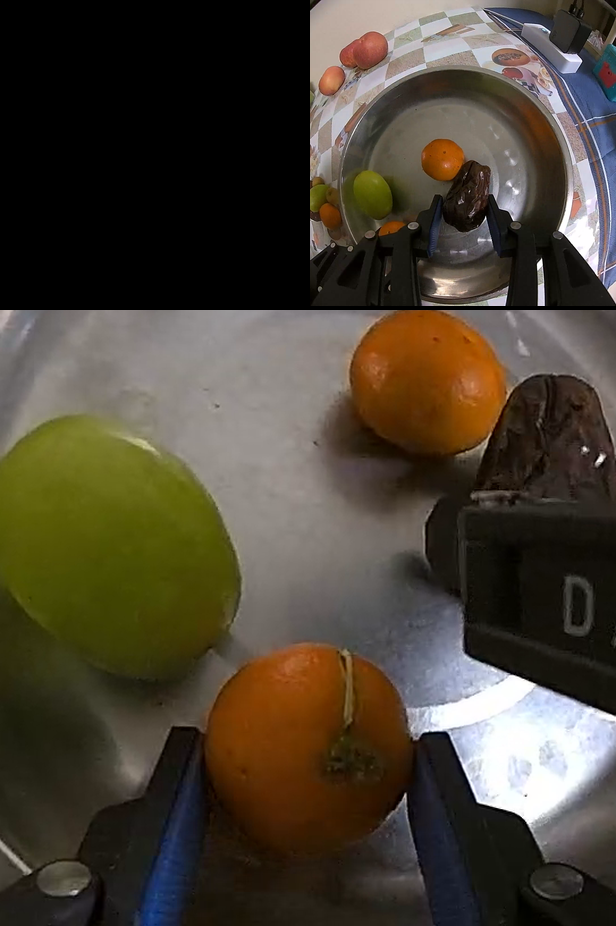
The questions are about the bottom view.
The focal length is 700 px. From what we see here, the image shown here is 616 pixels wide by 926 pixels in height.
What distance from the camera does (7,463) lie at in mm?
110

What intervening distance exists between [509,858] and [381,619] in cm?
7.4

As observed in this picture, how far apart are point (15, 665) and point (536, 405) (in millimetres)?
122

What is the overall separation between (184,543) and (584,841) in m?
0.107

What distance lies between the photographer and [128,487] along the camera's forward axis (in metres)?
0.110

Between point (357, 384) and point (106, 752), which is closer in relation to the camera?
point (106, 752)

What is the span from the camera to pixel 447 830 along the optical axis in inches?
3.77

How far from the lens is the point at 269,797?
106mm

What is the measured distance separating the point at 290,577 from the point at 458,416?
5.1 cm

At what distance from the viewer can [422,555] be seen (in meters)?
0.160

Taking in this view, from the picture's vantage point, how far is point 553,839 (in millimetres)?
144

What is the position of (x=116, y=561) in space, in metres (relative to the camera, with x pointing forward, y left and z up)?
(0.108, 0.031, 0.009)

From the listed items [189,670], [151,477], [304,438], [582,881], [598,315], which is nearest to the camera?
[582,881]

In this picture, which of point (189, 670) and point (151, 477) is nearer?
point (151, 477)

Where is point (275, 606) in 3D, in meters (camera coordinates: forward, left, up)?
(0.147, 0.007, 0.002)

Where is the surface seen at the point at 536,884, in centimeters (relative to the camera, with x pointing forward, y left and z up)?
(7.9, -2.8, -3.4)

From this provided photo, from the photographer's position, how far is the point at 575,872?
81 mm

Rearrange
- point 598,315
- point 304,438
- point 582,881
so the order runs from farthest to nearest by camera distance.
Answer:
1. point 598,315
2. point 304,438
3. point 582,881

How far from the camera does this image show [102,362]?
0.152 meters

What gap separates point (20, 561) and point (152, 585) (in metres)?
0.023

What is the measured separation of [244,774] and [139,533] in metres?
0.042

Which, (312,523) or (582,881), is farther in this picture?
(312,523)

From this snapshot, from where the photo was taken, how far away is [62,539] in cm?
10.7
